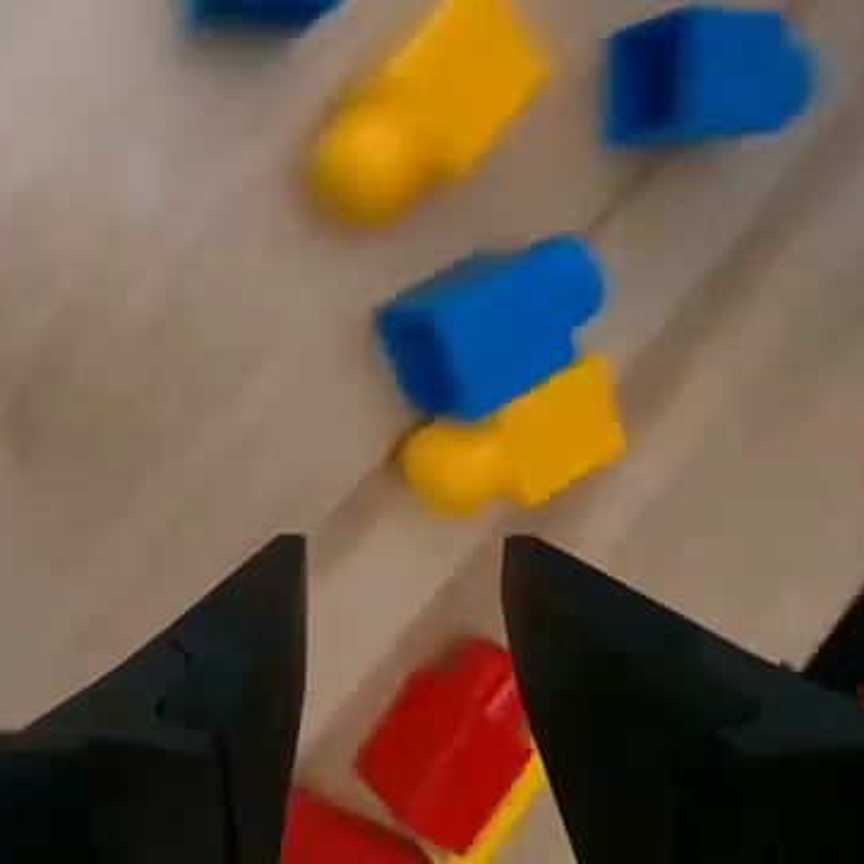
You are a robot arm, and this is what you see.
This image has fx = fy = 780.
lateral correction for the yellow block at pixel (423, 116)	Right by 1.2 centimeters
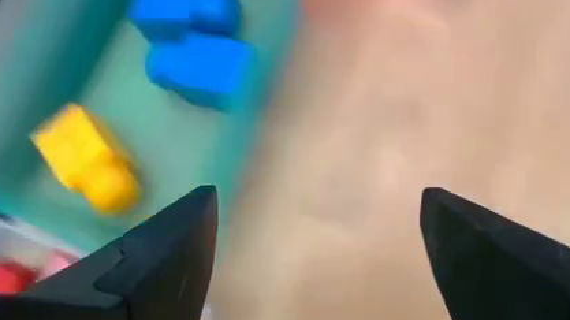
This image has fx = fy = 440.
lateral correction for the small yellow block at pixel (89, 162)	Left by 11.0 centimeters
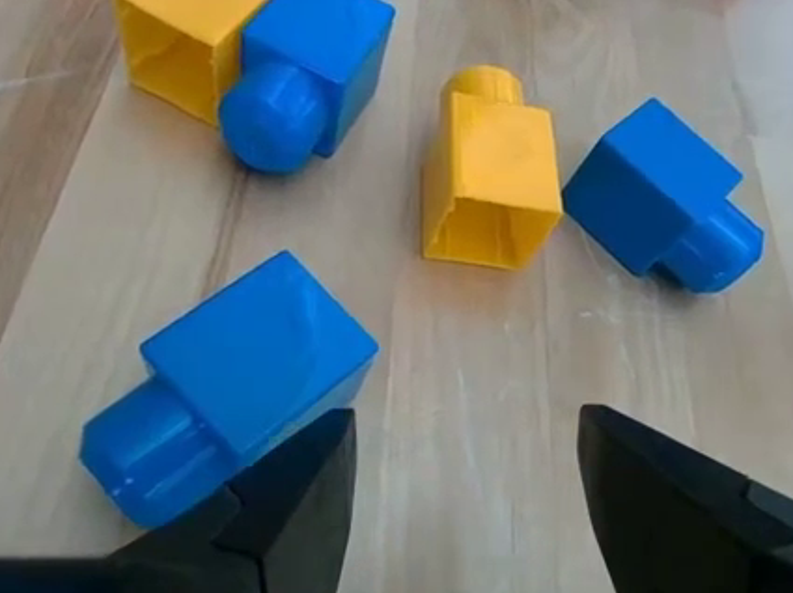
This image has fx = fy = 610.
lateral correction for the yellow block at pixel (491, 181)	Right by 1.1 centimeters
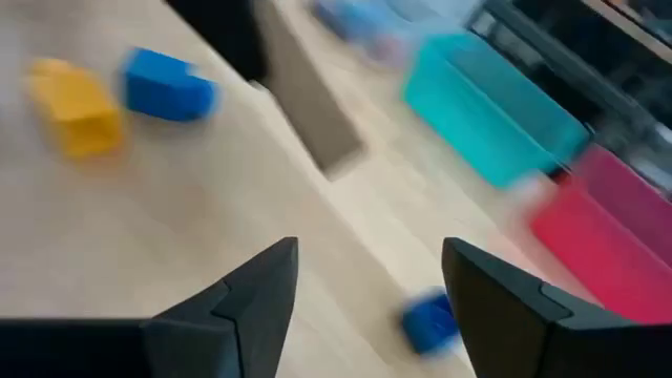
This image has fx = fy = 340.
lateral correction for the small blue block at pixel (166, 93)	Left by 12.8 centimeters
